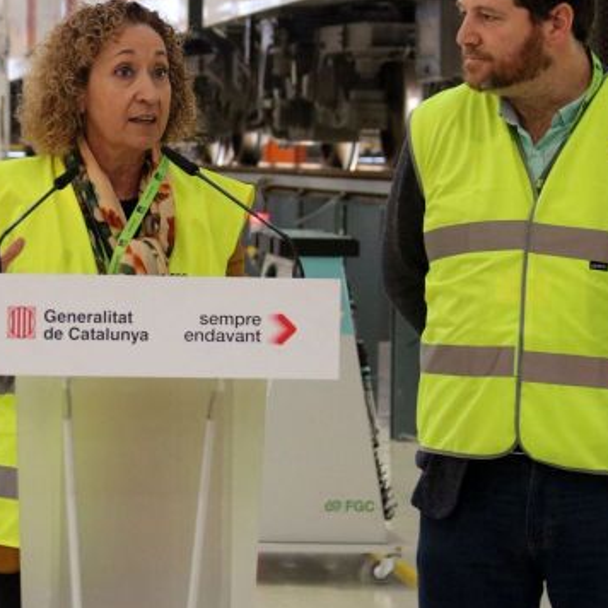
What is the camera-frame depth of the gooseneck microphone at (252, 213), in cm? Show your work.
Edges: (165, 146), (305, 275)
Real span across the line of sight ≈ 27.3 cm
Apparent span = sqrt((305 - 165)^2 + (275 - 146)^2) = 190 px
Focal length ≈ 1990 px
Distance from the camera = focal length * real span / apparent span = 1990 * 27.3 / 190 = 285.9 cm
